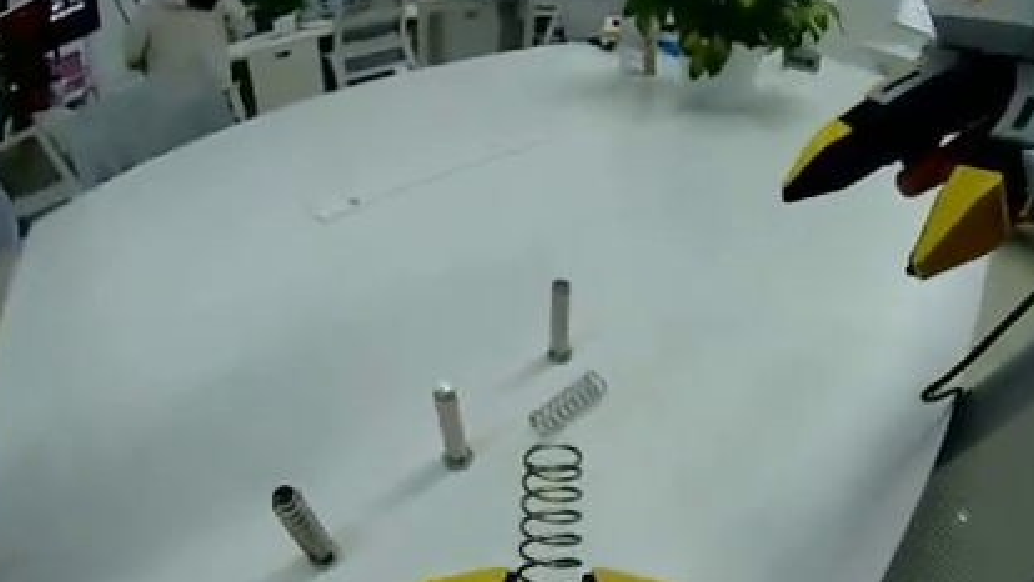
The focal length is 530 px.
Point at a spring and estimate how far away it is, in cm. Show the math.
Position in the image: (585, 393)
Edge pixels: (534, 430), (603, 380)
Span in pixels = √((603 - 534)² + (430 - 380)²) = 85 px
True span ≈ 5.4 cm
Distance from the camera = focal length · true span / span in pixels = 530 · 5.4 / 85 = 33.7 cm
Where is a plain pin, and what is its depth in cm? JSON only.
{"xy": [448, 405], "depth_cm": 25.6}
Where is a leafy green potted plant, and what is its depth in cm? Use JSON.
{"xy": [735, 6], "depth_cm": 68.7}
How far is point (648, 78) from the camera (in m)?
1.023
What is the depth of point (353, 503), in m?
0.264
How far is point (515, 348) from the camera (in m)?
0.364
